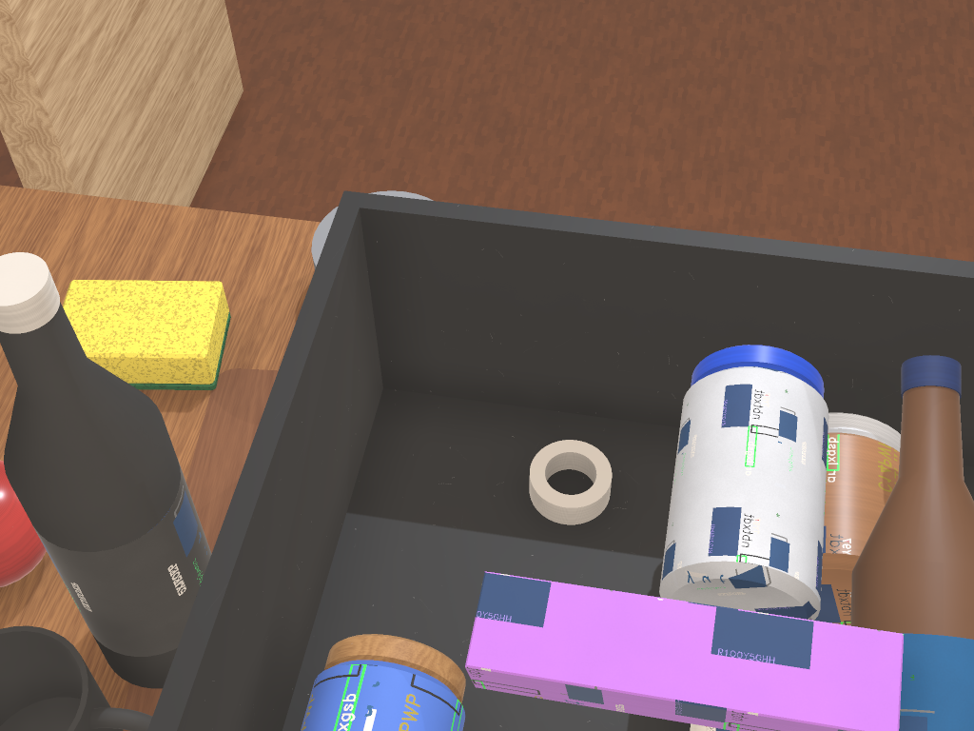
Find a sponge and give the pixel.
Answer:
[152,330]

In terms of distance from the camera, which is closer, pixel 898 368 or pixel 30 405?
pixel 30 405

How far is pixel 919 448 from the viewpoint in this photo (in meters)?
0.655

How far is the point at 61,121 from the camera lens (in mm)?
1708

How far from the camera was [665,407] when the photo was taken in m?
0.826

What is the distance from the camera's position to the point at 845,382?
0.775 meters

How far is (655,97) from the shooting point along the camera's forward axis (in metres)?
2.364

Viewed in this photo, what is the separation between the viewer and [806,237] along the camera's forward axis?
2.130 m

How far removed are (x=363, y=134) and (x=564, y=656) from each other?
183.3 cm

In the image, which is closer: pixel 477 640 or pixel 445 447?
pixel 477 640

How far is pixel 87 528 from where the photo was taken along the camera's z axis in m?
0.601

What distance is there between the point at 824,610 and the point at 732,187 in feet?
5.185

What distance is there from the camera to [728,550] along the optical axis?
0.617 meters

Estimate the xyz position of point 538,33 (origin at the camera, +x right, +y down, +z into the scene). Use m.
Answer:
(0.100, -0.642, 2.492)

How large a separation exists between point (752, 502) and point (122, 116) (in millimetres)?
1489

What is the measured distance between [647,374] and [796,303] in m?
0.113

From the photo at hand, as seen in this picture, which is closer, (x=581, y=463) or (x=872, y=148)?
(x=581, y=463)

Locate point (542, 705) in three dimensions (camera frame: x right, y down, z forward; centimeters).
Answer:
(3.1, 19.0, 71.9)
